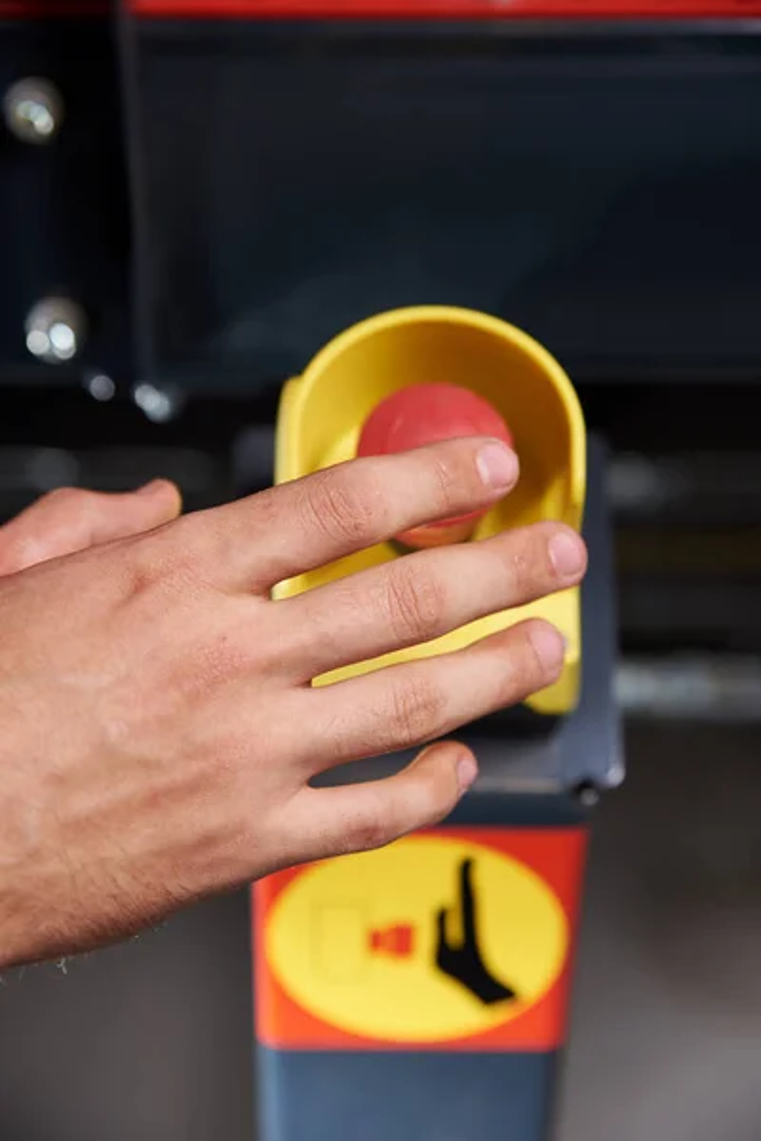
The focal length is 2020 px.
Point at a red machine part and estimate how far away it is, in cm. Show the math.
Position in the image: (425, 428)
Endpoints: (427, 385), (438, 544)
Size in the image = √((438 − 427)² + (544 − 385)²) = 159 px
Actual size ≈ 4.3 cm
Depth = focal length × actual size ÷ size in the image = 2020 × 4.3 ÷ 159 = 54.6 cm
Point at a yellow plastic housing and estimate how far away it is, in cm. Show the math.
Position in the image: (482, 371)
Endpoints: (368, 322), (577, 698)
Size in the image = √((577 − 368)² + (698 − 322)²) = 430 px
Actual size ≈ 12.1 cm
Depth = focal length × actual size ÷ size in the image = 2020 × 12.1 ÷ 430 = 56.8 cm
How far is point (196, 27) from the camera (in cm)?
59.7
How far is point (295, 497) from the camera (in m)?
0.476
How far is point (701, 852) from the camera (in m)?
0.840
